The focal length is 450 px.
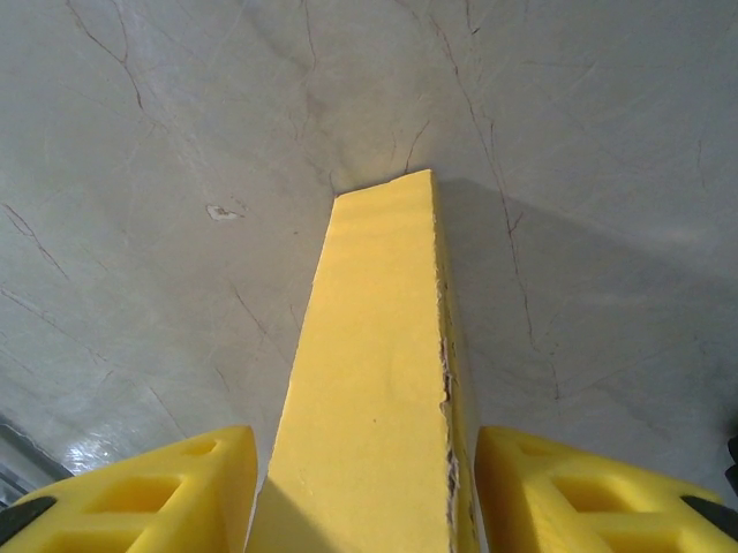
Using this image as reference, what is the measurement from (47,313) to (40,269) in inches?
1.00

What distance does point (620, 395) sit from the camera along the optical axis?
0.643 feet

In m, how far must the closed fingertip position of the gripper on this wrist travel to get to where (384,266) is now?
0.040

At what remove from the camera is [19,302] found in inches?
7.02

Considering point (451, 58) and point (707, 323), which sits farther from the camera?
point (707, 323)

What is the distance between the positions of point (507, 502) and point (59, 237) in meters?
0.161

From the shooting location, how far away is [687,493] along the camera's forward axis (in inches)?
2.52

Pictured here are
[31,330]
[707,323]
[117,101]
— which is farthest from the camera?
[31,330]

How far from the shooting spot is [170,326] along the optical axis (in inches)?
7.20

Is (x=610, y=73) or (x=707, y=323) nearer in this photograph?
(x=610, y=73)

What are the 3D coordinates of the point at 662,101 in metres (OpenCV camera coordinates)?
(0.077, -0.045, 0.115)

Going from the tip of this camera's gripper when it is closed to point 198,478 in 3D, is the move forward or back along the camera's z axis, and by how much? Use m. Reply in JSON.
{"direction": "back", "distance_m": 0.025}

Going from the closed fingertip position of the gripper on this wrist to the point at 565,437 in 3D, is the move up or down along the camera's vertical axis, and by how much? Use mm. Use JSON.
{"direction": "down", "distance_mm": 43}

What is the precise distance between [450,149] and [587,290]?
75 millimetres

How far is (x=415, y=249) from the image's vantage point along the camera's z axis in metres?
0.106

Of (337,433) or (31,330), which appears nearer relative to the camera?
(337,433)

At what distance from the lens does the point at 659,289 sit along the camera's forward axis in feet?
0.510

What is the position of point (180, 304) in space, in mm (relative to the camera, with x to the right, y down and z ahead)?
(-70, 10, 174)

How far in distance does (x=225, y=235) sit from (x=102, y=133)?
0.046 m

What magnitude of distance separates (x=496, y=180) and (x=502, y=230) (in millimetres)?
19

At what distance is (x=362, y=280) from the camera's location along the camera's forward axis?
0.104 m

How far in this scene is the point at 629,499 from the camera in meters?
0.066

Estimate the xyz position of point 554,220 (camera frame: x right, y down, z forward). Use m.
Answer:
(0.059, -0.018, 0.140)

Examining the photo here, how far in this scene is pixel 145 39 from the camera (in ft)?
0.367

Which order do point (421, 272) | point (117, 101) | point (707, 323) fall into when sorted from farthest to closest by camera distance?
point (707, 323), point (117, 101), point (421, 272)

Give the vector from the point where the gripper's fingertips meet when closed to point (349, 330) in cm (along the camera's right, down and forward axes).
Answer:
(-0.3, -2.5, 0.0)

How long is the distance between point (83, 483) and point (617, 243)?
0.151 meters
